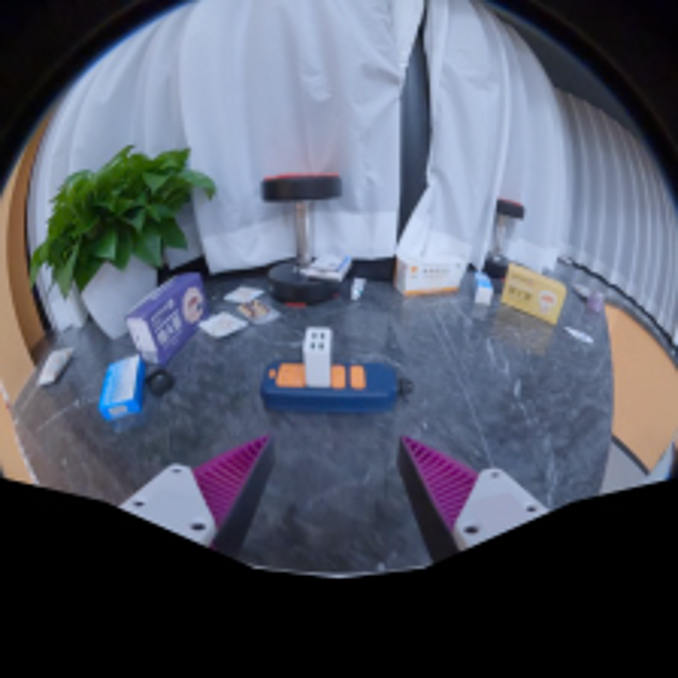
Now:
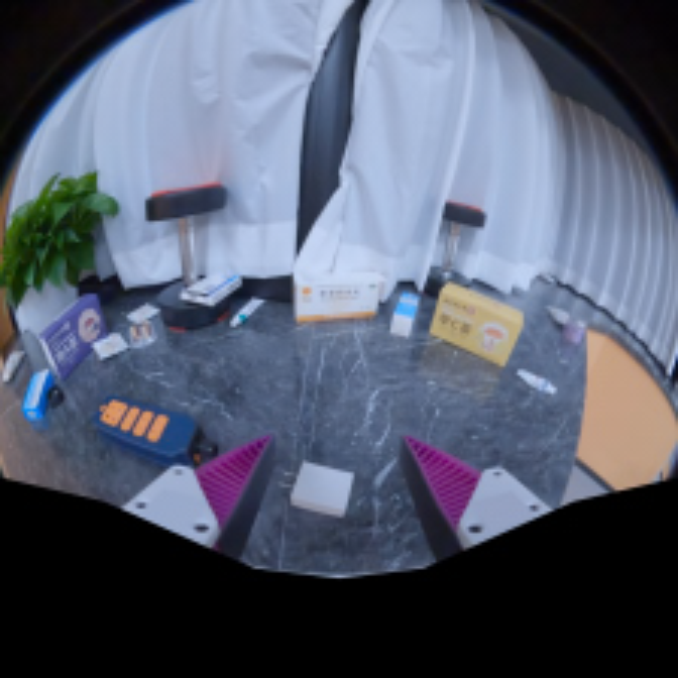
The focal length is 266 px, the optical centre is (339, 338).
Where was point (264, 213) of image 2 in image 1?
[372, 203]
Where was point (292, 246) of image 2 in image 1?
[394, 233]
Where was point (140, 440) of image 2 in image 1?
[345, 391]
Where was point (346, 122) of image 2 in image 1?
[426, 132]
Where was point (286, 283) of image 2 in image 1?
[389, 263]
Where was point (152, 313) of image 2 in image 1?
[256, 293]
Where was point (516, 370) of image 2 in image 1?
[563, 328]
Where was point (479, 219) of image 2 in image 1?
[520, 212]
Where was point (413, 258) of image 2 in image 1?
[477, 245]
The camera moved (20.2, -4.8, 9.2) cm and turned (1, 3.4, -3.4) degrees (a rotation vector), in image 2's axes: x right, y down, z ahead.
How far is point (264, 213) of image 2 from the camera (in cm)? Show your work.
Match in image 1: (372, 203)
Lens distortion: too large to triangulate
Depth by eye ~ 45.5 cm
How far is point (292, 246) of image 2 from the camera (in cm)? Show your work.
Match in image 1: (394, 233)
Lens distortion: too large to triangulate
Depth by eye ~ 49.4 cm
